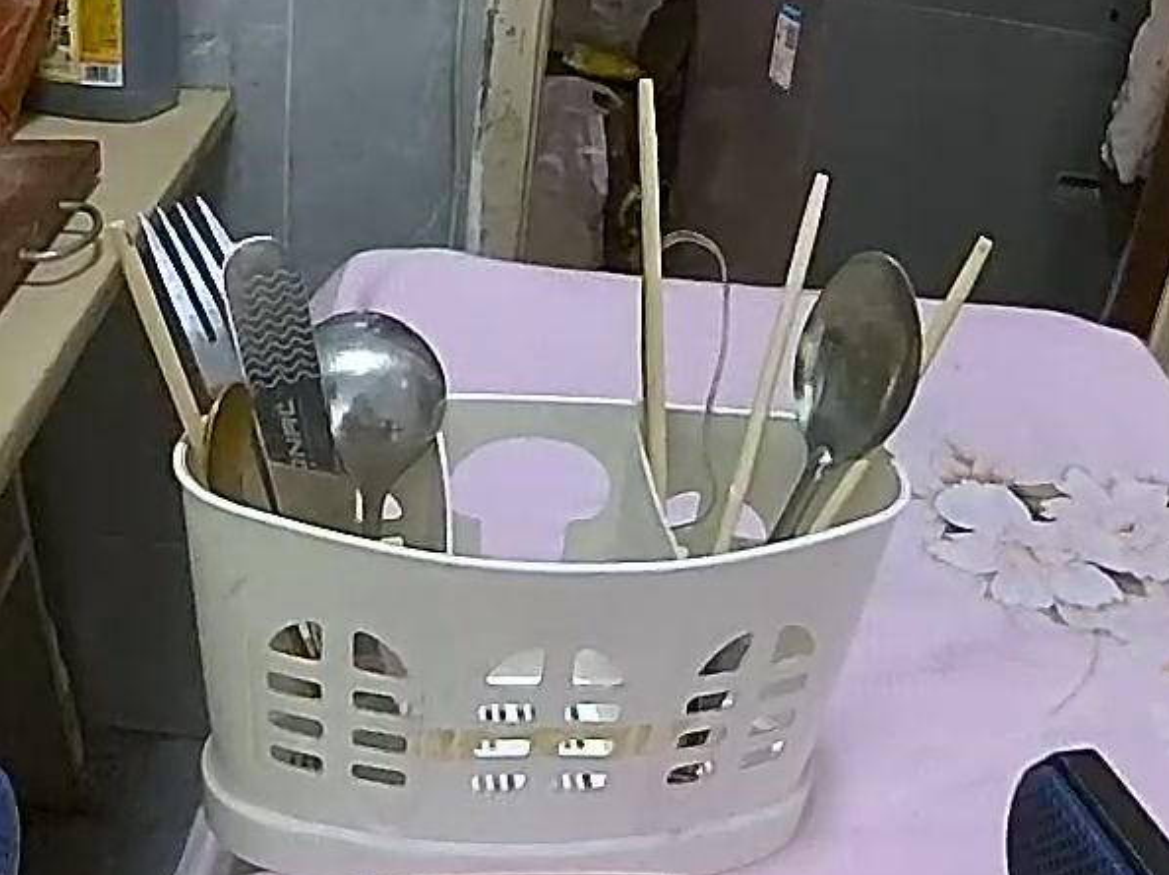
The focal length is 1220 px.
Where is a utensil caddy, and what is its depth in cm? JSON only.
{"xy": [615, 708], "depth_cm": 30.2}
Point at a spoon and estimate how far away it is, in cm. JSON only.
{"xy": [866, 345], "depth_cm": 31.3}
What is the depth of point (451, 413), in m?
0.34
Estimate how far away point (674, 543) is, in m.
0.34
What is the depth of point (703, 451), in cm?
34.1
